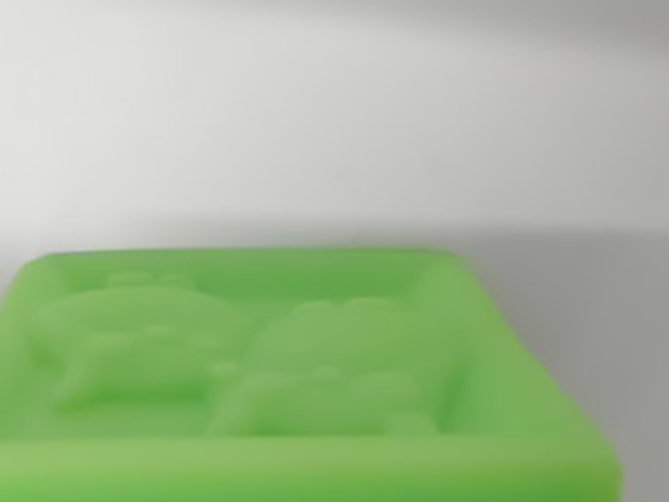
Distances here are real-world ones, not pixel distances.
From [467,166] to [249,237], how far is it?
0.03 metres

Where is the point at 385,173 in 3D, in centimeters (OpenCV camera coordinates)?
(0.6, -0.9, 11.0)

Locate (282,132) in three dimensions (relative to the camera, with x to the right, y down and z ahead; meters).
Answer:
(-0.006, -0.014, 0.107)

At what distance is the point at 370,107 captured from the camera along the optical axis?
107 mm

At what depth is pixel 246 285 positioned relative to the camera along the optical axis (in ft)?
0.34

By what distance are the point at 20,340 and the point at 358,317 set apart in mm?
35

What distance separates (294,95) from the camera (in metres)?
0.11

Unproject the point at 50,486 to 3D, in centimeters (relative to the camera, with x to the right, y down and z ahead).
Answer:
(-2.2, 1.8, 6.9)

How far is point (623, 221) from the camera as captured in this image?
114mm

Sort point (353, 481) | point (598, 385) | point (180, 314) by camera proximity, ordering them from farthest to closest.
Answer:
1. point (598, 385)
2. point (180, 314)
3. point (353, 481)

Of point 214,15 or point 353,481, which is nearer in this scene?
point 353,481

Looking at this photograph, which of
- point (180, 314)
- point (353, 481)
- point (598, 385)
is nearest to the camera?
point (353, 481)

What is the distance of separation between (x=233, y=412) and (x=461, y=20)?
0.176 ft

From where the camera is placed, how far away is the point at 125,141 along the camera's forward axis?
0.348 ft

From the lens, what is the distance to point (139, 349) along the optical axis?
0.288 feet

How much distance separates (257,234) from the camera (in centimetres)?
11.0

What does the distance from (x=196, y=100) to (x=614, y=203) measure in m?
0.05

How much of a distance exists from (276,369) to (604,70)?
0.05 m

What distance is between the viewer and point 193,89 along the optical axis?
10.5 cm

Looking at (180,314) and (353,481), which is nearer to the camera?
(353,481)

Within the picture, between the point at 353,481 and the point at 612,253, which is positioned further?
the point at 612,253

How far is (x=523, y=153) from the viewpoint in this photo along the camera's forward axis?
11.0cm

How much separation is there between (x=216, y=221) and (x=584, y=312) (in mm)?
48
